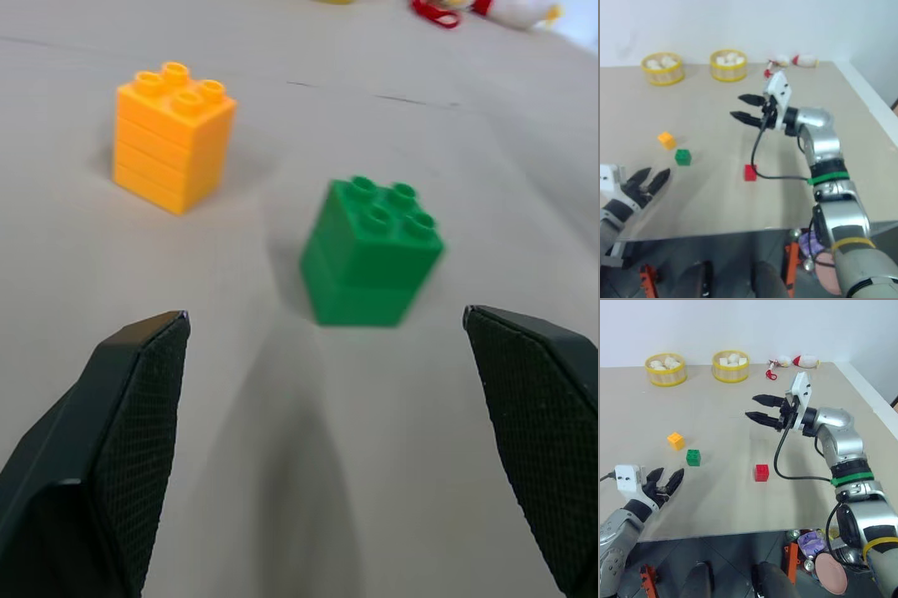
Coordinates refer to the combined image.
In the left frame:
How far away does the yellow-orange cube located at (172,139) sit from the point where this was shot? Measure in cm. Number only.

16.4

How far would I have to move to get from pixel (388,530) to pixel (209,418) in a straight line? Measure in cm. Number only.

5.2

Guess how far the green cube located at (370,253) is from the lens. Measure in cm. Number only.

14.5

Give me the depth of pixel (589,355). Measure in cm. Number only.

7.2

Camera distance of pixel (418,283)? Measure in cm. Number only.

15.9

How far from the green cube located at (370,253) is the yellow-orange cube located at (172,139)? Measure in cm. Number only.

7.8

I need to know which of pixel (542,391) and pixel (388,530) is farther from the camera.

pixel (388,530)

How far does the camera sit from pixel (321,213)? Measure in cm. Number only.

16.6

